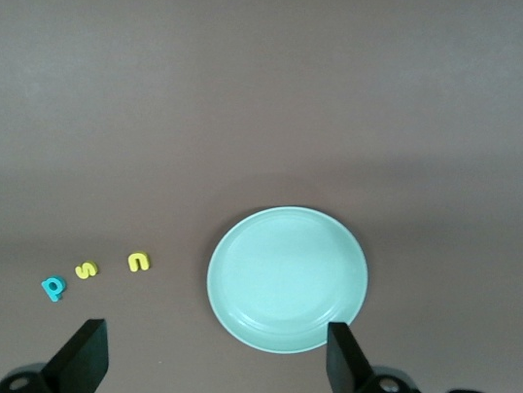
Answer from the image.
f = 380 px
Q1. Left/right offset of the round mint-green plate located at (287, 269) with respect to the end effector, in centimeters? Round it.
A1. 7 cm right

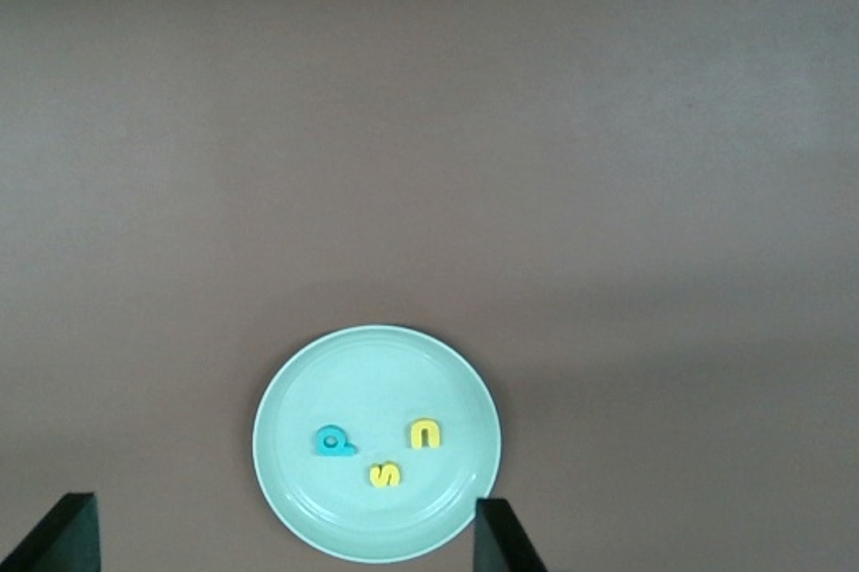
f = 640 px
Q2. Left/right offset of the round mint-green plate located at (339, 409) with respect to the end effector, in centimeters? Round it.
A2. 2 cm right

